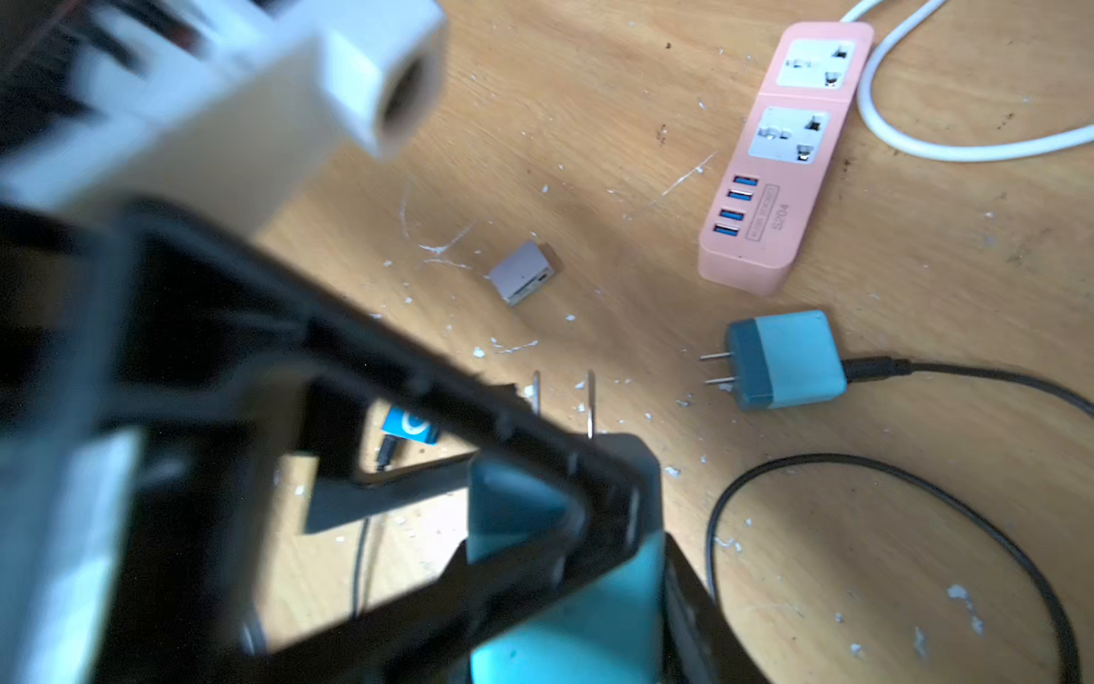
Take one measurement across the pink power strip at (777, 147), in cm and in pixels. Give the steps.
True size ≈ 4.9 cm
Edges: (741, 134), (828, 166)
Apparent size = sqrt((828 - 741)^2 + (166 - 134)^2) = 93 px
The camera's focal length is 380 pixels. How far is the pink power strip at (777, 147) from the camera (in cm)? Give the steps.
Depth = focal length * true size / apparent size = 380 * 4.9 / 93 = 20.0 cm
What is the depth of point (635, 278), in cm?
25.2
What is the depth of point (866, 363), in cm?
18.2
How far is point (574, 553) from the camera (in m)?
0.064
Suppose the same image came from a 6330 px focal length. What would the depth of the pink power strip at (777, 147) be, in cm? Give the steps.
Depth = focal length * true size / apparent size = 6330 * 4.9 / 93 = 333.5 cm
